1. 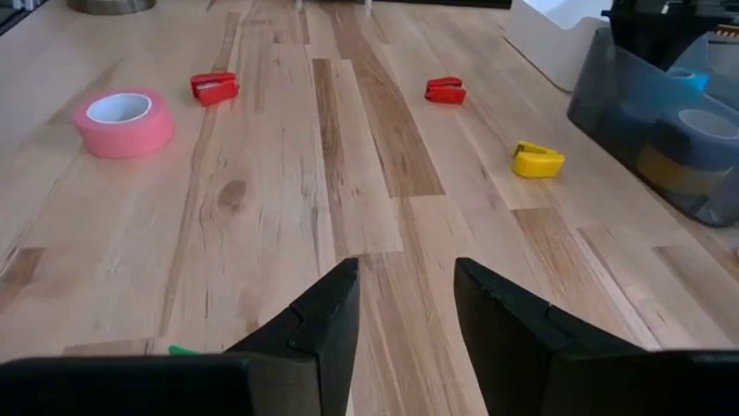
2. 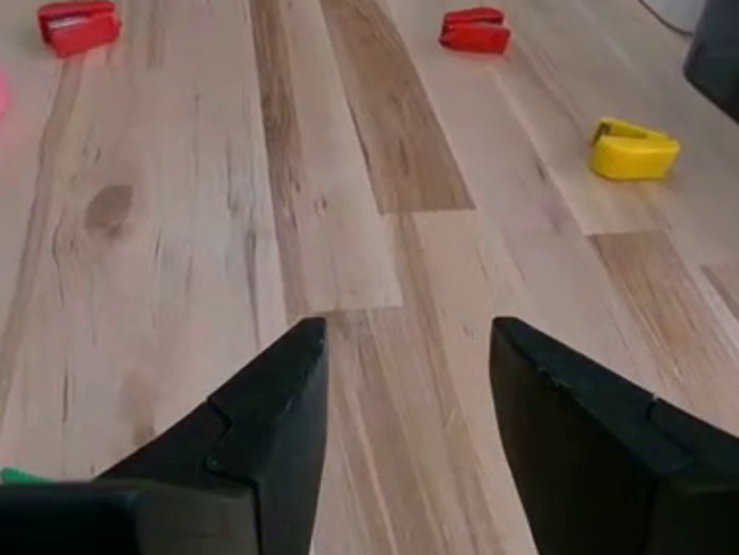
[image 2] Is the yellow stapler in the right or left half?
Right

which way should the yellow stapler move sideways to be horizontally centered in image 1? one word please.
Left

